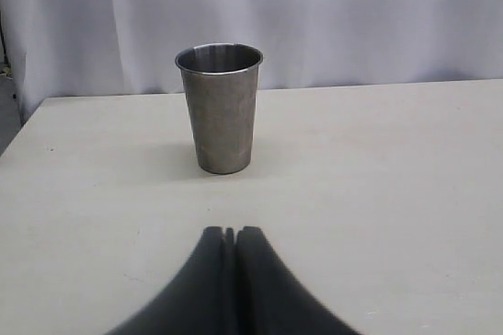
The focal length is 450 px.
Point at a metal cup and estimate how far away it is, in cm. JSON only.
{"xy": [219, 108], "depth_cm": 45.0}
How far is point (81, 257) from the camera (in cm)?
39.9
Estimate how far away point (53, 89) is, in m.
0.689
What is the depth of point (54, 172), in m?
0.516
